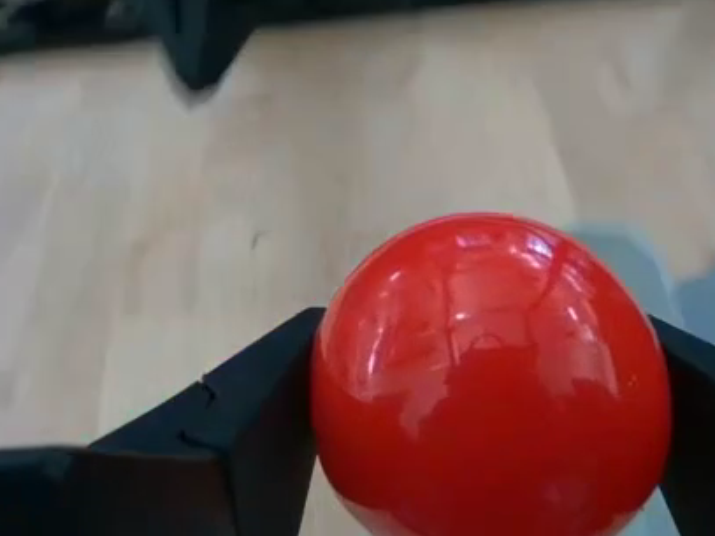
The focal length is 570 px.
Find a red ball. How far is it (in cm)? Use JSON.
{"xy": [492, 396], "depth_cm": 7.0}
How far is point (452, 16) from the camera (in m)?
0.43
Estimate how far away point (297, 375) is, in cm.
8.2
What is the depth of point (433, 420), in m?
0.07
